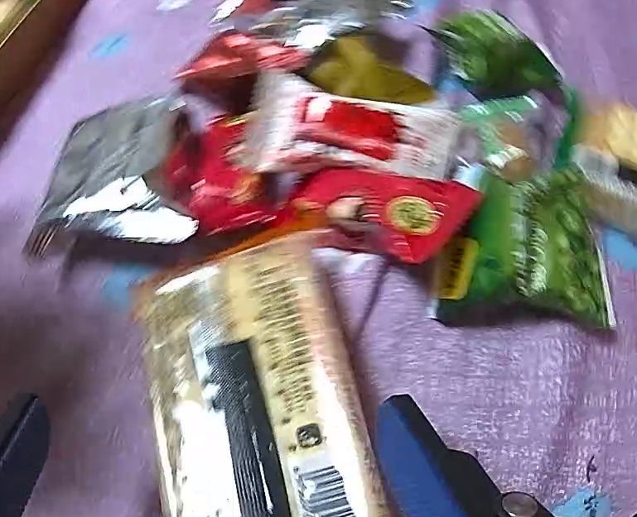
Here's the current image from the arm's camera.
[INFO] real distance the orange-edged cracker pack at x=268, y=436 to point x=474, y=117 (cm): 13.8
[INFO] front-most of the orange-edged cracker pack at x=268, y=436, point x=118, y=254: orange-edged cracker pack at x=268, y=436
[INFO] point x=501, y=328 depth (cm): 15.3
[INFO] line length point x=253, y=276 to point x=624, y=125 (cm): 15.3
[INFO] point x=474, y=117 camera range (cm): 18.7
[INFO] range to point x=14, y=89 (cm): 26.6
[INFO] d(point x=501, y=328, point x=14, y=89) (cm): 30.0
[INFO] point x=253, y=276 camera depth (cm): 15.2
